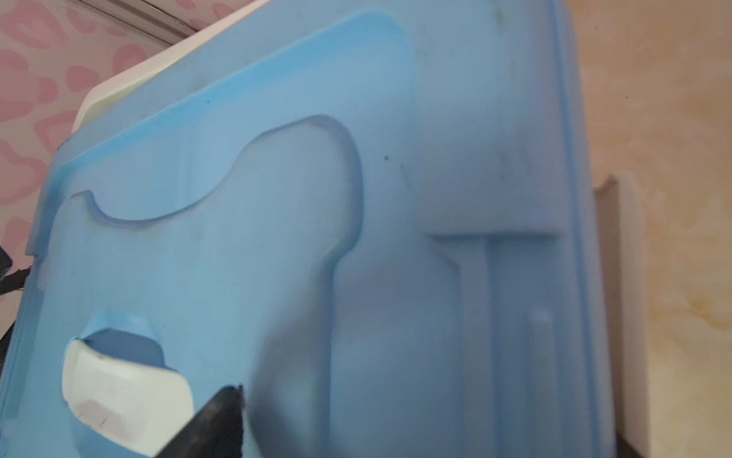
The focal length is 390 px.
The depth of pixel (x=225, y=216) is 13cm.
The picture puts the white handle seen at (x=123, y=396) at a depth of 15cm.
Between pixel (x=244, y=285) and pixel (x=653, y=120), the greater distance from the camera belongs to pixel (x=653, y=120).
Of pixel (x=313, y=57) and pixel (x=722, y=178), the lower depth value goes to pixel (x=313, y=57).
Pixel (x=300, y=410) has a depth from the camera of 10cm.
